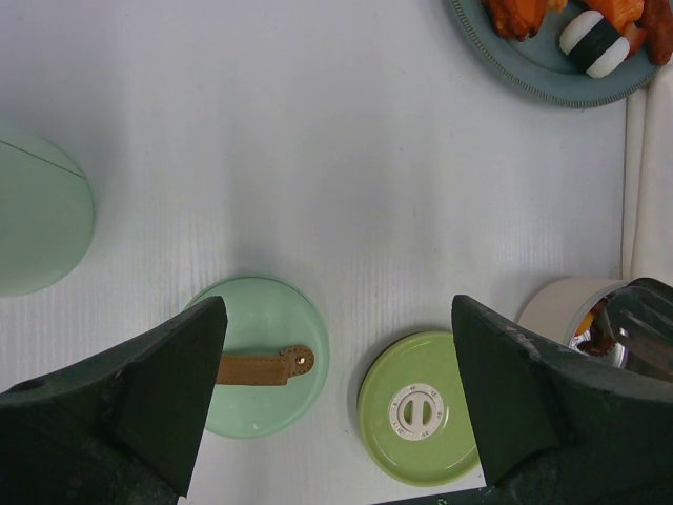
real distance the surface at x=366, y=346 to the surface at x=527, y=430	0.219 m
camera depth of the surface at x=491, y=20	0.298 m
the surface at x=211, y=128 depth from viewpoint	0.278 m
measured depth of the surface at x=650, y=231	0.334 m
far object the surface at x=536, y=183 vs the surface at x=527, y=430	the surface at x=536, y=183
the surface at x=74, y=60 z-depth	0.259 m
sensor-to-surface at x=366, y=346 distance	0.304 m
